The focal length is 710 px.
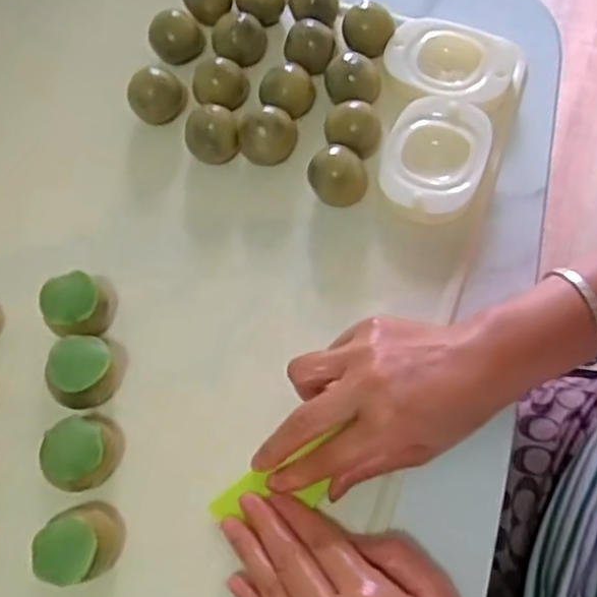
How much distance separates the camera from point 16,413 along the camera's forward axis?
18.43 inches

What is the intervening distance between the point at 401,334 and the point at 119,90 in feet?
1.041

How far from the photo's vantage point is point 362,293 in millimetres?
473

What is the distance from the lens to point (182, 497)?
44.0 centimetres

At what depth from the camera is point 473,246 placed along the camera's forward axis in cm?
47.7

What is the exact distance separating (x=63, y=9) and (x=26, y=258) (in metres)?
0.234

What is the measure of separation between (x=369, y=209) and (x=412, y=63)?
12.3 centimetres

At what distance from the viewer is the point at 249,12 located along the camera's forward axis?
555mm

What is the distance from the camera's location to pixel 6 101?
57.1 cm

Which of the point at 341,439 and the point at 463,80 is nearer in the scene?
the point at 341,439

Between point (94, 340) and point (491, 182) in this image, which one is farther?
point (491, 182)

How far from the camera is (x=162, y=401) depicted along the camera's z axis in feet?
1.499

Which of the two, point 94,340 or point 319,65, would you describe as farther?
point 319,65

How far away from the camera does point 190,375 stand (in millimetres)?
462

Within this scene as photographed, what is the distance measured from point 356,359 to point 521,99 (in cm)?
25.8

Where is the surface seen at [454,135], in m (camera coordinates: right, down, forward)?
(0.112, -0.117, 0.492)

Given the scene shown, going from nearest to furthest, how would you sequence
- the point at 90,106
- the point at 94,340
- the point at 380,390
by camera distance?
the point at 380,390, the point at 94,340, the point at 90,106

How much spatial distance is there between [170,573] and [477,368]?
0.697 ft

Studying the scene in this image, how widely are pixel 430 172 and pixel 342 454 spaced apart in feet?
0.687

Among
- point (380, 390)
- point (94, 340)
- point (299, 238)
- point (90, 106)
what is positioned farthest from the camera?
point (90, 106)

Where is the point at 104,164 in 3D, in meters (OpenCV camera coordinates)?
(-0.145, -0.102, 0.536)

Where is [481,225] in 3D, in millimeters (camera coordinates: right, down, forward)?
(128, -52, 482)

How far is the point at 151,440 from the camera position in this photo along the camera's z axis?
17.72 inches
